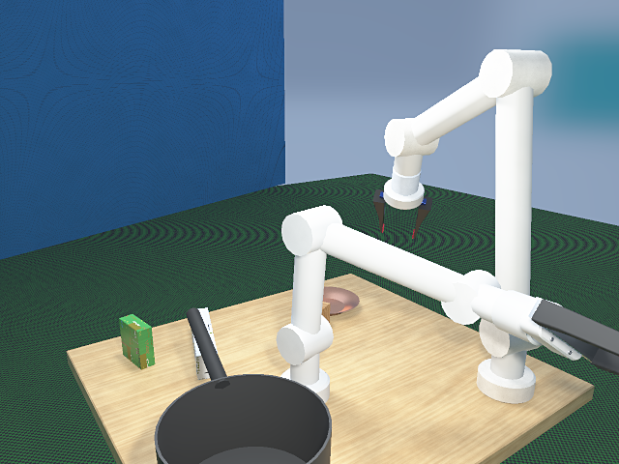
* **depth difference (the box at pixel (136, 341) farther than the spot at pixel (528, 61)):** 0.164 meters
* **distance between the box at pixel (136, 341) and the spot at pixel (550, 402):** 0.694 meters
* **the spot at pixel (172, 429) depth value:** 0.617 meters
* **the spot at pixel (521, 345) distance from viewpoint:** 0.783 meters
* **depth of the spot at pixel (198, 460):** 0.671 meters
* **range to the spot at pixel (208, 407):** 0.666 meters
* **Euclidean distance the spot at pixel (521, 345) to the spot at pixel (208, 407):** 0.478 meters
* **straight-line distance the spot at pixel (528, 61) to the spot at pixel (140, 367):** 0.795 meters
